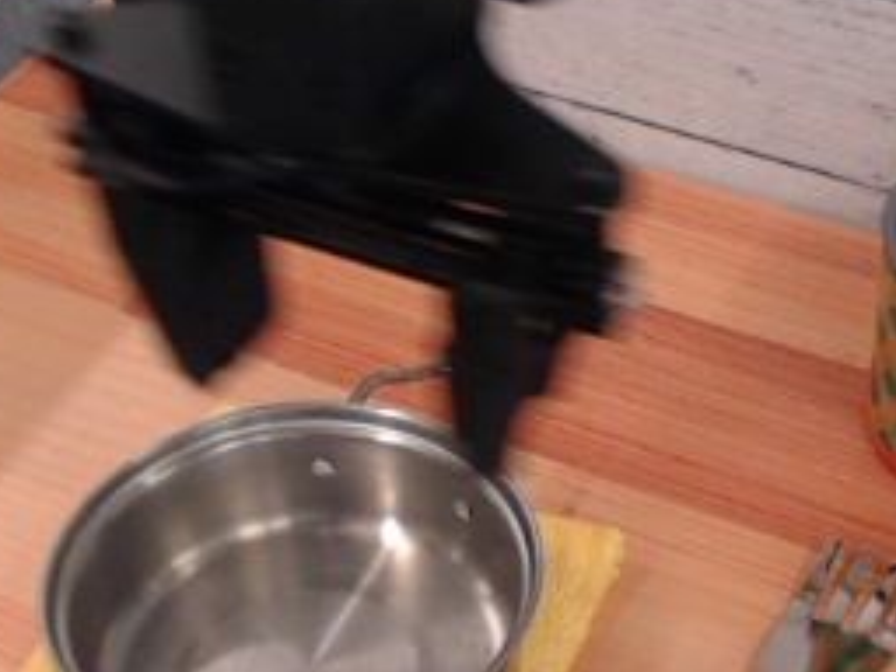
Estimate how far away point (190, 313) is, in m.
0.376
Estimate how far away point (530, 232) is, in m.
0.332
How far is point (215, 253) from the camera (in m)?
0.378
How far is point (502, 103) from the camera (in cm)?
33.5
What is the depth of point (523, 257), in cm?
33.3
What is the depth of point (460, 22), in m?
0.346
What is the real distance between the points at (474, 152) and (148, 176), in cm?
6.1
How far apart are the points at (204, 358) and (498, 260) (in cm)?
7.7
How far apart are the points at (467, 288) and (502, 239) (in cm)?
1.0
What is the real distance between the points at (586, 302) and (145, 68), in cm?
8.1
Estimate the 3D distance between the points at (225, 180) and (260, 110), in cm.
2.9
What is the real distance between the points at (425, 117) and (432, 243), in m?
0.022
